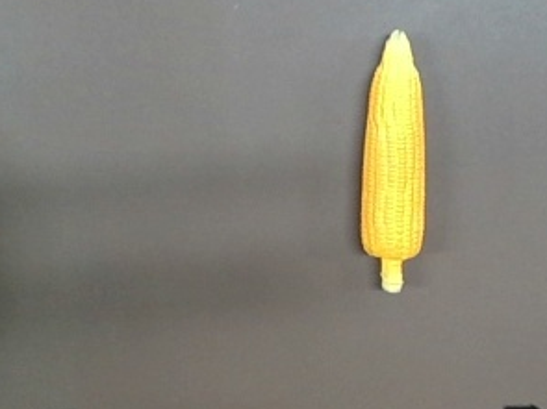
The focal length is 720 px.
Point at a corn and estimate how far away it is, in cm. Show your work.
Pixel: (394, 154)
Edges: (393, 32), (393, 291)
Size in the image = 291 - 32 = 259 px
Real size: about 21.0 cm
Depth = focal length * real size / size in the image = 720 * 21.0 / 259 = 58.4 cm
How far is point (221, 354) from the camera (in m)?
0.615
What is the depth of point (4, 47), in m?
0.583
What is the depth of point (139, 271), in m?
0.607
